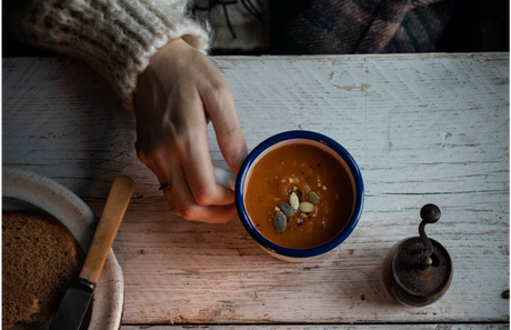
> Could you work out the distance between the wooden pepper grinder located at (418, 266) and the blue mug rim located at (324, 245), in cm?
8.3
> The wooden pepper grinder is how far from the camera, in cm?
32.2
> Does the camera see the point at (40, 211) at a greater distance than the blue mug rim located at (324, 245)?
yes
